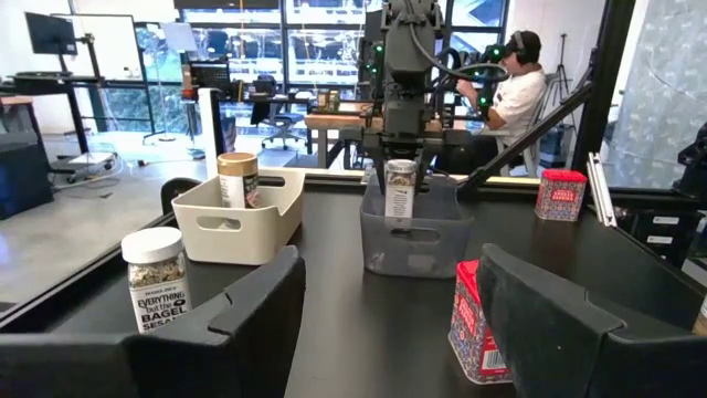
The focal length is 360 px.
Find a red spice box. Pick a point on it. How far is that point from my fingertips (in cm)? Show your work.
Where the fingertips would meet: at (390, 265), depth: about 11.0 cm
Red spice box: at (560, 194), depth: about 66.6 cm
Ahead = object depth - fingertip depth = 66.6 - 11.0 = 55.6 cm
Right of the fingertips: about 37.1 cm
Down from the fingertips: about -3.5 cm
Distance = sqrt(ahead^2 + right^2 + down^2) = sqrt(55.6^2 + 37.1^2 + (-3.5)^2) = 66.9 cm
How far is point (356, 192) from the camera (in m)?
0.832
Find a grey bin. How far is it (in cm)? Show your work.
Location: (413, 247)
Edges: (361, 225), (470, 228)
Size in pixels = sqrt((470 - 361)^2 + (228 - 225)^2) = 109 px
Real size: about 14.0 cm
Distance from the camera = focal length * real size / size in pixels = 360 * 14.0 / 109 = 46.2 cm
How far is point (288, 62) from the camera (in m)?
3.710
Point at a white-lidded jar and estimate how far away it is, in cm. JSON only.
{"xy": [152, 247], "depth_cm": 32.7}
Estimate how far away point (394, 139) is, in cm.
47.2
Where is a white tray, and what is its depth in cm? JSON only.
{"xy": [219, 242], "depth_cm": 49.9}
